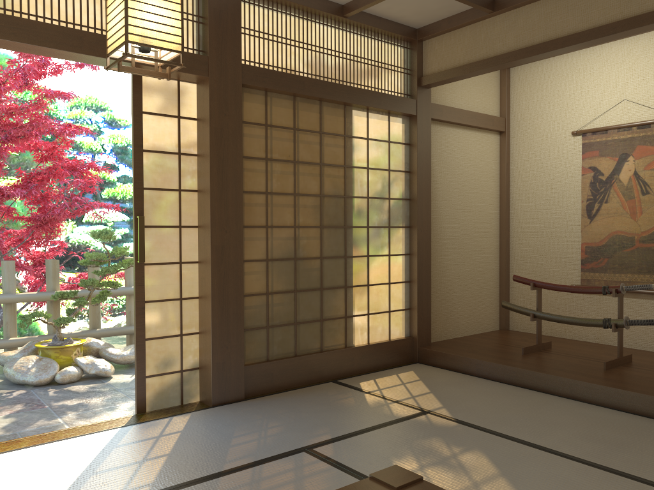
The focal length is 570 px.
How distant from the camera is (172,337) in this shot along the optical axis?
386 cm

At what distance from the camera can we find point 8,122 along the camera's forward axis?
18.0 ft

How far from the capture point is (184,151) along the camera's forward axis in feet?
12.8

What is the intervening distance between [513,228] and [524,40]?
2.19 metres

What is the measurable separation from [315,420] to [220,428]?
583 mm

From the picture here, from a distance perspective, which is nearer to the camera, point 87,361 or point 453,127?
point 87,361

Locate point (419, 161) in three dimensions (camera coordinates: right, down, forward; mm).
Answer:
(830, -750, 5094)

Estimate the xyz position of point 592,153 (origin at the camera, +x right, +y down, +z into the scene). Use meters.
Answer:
(2.47, -0.85, 5.27)

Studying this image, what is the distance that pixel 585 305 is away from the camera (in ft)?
17.6

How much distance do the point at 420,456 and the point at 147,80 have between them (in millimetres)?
2868

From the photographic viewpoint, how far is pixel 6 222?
8.72m

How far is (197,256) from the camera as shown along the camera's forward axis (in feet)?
13.1

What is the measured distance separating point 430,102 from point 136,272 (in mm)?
3034

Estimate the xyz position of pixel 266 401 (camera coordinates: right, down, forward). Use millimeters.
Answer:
(-420, 1091, 3939)

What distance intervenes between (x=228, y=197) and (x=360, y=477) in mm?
2045

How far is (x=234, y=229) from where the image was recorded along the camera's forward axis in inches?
155

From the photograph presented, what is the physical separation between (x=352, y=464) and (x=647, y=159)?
3808 millimetres

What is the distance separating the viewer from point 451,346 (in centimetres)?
515

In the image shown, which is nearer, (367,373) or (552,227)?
(367,373)

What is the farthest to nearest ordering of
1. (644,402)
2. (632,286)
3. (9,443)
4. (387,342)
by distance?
(387,342) → (632,286) → (644,402) → (9,443)

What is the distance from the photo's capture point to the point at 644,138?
16.1ft

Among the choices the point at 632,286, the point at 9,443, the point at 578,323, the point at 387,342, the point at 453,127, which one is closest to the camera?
the point at 9,443

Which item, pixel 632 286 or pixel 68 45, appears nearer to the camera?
pixel 68 45
